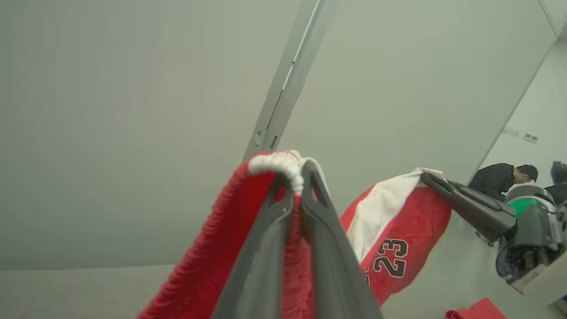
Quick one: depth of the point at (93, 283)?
25.0cm
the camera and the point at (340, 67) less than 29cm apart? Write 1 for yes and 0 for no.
0
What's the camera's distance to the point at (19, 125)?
36.8cm
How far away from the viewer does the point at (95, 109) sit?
40.7cm
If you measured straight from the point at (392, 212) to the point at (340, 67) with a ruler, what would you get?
44.4cm
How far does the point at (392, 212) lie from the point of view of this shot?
23.3cm
